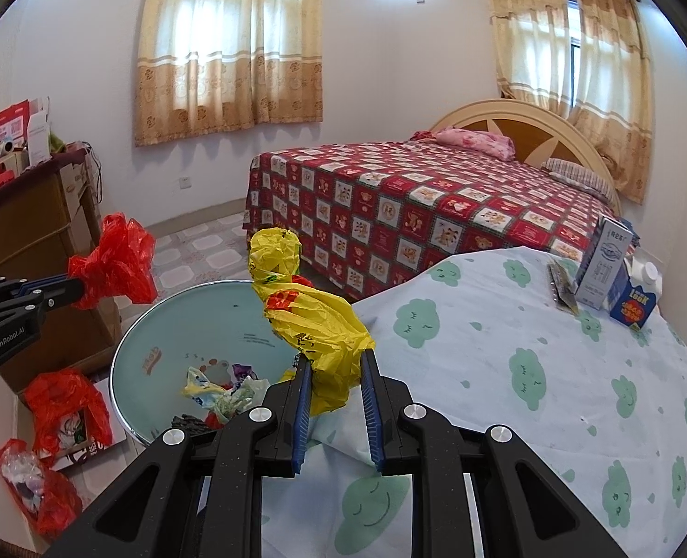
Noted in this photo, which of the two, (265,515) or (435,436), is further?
(265,515)

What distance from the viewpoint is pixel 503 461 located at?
50mm

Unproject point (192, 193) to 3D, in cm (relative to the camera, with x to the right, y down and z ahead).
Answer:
(-112.8, -65.3, 188.4)

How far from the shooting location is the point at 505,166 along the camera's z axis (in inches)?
60.07

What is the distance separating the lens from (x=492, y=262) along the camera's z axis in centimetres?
37.7

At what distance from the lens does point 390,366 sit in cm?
21.9

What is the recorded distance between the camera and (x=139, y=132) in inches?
52.11

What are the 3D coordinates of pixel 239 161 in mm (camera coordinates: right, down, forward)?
(-814, -934, 2030)

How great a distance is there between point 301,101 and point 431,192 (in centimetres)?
193.8

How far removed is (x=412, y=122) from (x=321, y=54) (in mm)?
1209

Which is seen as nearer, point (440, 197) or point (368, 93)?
point (440, 197)

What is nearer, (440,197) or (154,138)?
(440,197)

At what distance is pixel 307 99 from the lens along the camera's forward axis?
209.1 cm

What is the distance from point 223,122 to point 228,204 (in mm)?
684

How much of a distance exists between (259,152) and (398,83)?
177.5 cm

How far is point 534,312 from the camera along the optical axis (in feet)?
0.959

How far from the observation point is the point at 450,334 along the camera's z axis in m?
0.253

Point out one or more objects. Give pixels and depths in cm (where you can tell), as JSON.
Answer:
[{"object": "cloud-print tabletop", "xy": [522, 364], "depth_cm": 22.8}, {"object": "bed", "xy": [430, 207], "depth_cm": 69.6}, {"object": "yellow bag", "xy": [310, 325], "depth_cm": 12.7}, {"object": "white-blue carton", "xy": [603, 267]}]
